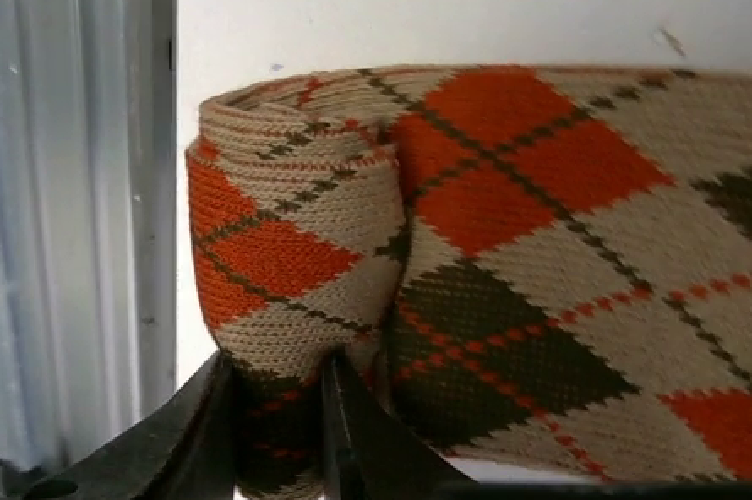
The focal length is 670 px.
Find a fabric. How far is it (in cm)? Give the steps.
Location: (570, 264)
Endpoints: (508, 462), (511, 68)
Span in pixels = √((511 - 508)² + (462 - 68)²) = 394 px
True span ≈ 7.6 cm
Depth = focal length × true span / span in pixels = 670 × 7.6 / 394 = 12.9 cm
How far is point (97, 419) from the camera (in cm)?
24.5
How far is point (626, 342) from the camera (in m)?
0.12
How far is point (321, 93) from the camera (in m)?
0.14
